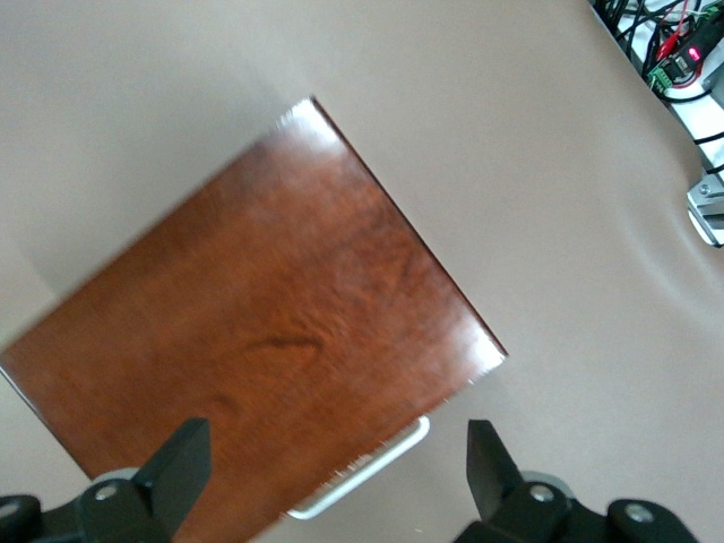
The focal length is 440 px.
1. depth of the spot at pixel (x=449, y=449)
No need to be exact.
58 cm
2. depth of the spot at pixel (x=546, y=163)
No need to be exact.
55 cm
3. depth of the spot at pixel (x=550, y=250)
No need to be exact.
56 cm
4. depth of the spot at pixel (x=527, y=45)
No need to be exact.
54 cm
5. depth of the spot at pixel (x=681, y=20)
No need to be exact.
51 cm
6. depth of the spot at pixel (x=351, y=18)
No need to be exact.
54 cm
